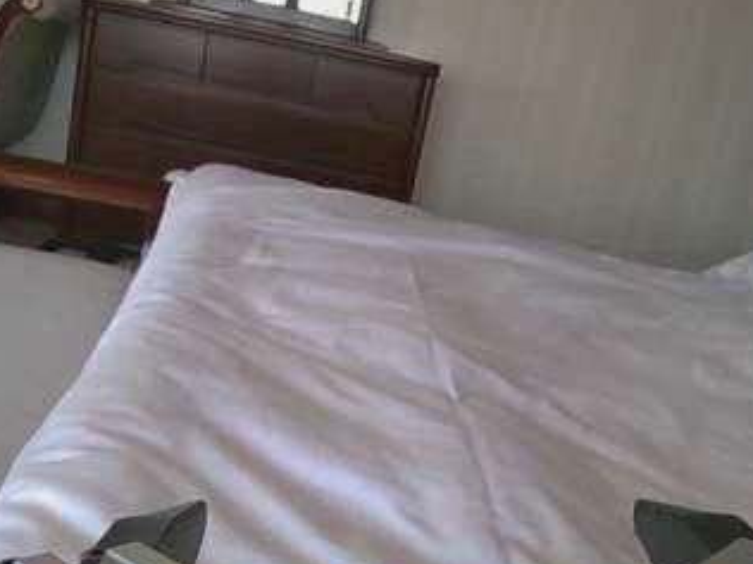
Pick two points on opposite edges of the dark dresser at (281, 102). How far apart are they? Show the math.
Actual size ≈ 113.4 cm
Opposite edges: (77, 81), (428, 118)
Apparent size = √((428 − 77)² + (118 − 81)²) = 353 px
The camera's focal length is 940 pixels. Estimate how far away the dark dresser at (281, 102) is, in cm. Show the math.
Distance from the camera = focal length × actual size ÷ apparent size = 940 × 113.4 ÷ 353 = 302.0 cm
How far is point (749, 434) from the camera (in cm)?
87.1
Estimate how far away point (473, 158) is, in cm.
362.9
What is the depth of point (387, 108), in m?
3.089
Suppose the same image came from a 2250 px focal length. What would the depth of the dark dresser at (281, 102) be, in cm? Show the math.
Distance from the camera = focal length × actual size ÷ apparent size = 2250 × 113.4 ÷ 353 = 722.8 cm
